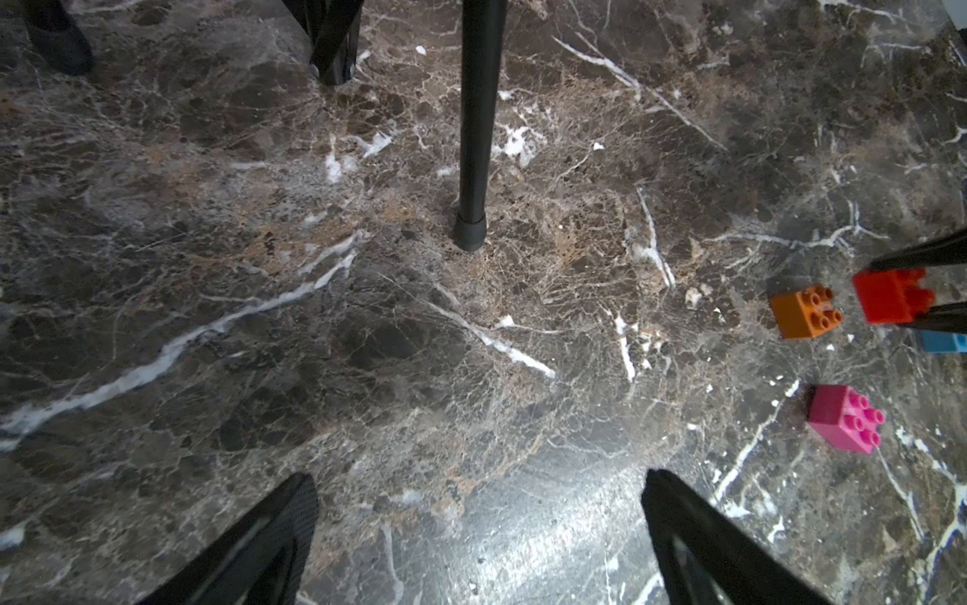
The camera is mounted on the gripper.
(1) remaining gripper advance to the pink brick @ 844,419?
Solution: Close to 11.0 centimeters.
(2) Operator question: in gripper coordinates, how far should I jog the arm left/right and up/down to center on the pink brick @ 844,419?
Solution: To line the gripper up with the pink brick @ 844,419 in its own frame, it should move 25.6 centimeters to the right and 9.1 centimeters down.
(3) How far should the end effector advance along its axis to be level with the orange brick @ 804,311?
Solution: Roughly 15.0 centimeters.
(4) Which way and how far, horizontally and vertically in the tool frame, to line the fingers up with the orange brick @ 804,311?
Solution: Shift 23.8 centimeters to the right and 3.4 centimeters down.
